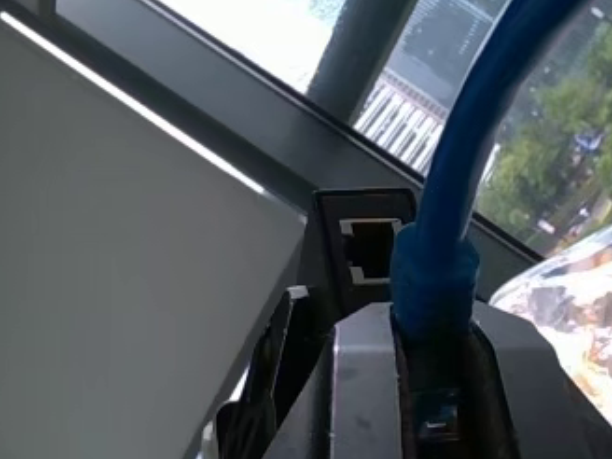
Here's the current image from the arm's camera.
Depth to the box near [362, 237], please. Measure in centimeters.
approximately 15.4 cm

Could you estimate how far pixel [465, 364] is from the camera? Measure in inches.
approximately 3.3 in

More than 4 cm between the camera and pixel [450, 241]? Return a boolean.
true

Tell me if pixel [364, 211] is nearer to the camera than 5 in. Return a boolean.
false

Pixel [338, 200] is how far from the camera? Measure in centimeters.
approximately 17.0 cm

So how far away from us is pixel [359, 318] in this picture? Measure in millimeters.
approximately 88 mm

